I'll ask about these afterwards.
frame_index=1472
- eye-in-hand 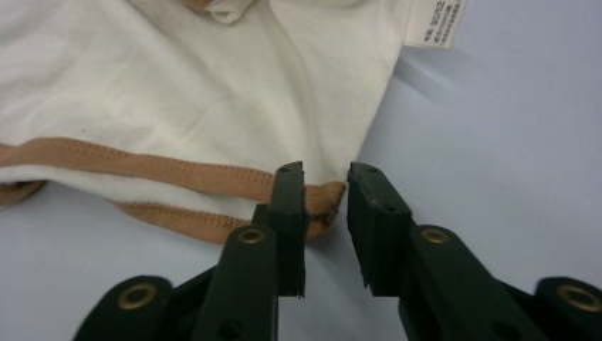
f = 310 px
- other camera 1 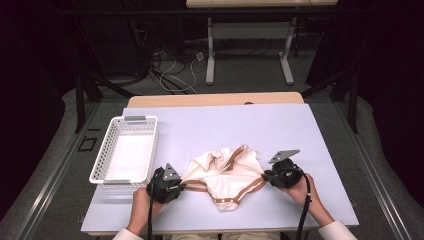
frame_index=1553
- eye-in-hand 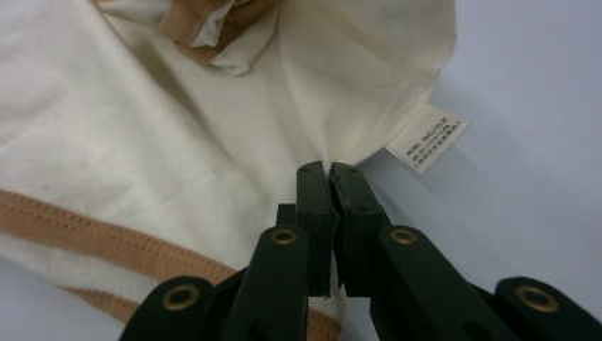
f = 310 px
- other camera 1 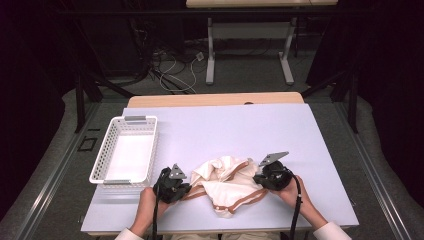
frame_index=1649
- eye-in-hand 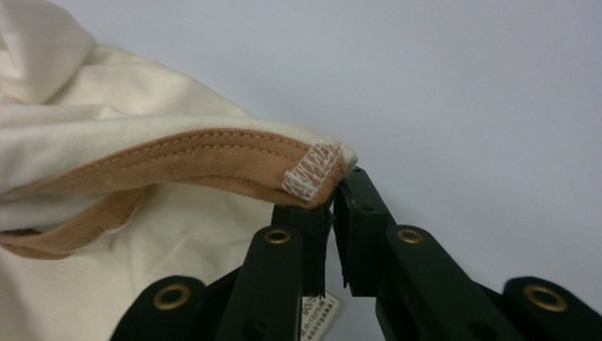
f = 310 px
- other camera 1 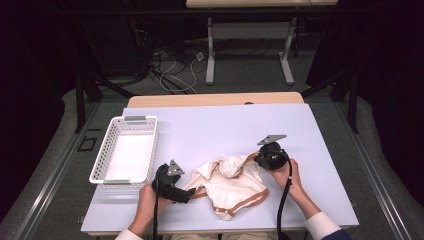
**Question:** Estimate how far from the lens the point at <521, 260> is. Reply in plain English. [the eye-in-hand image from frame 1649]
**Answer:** It's roughly 12.5 centimeters from the lens.

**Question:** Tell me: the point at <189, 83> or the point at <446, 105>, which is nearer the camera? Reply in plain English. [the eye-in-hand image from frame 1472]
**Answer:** It looks like the point at <446, 105> is nearer.

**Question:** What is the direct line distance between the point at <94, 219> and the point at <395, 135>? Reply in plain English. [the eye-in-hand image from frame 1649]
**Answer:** approx 13.0 centimeters

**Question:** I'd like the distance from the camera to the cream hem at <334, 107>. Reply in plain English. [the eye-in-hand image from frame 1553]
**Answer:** Close to 13.4 centimeters.

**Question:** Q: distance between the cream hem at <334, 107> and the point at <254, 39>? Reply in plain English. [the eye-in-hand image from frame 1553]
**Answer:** approx 6.2 centimeters

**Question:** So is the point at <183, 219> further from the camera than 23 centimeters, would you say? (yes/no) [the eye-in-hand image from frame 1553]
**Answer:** no

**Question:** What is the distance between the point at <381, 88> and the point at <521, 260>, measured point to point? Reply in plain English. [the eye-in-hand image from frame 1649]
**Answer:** Best guess: 9.9 centimeters.

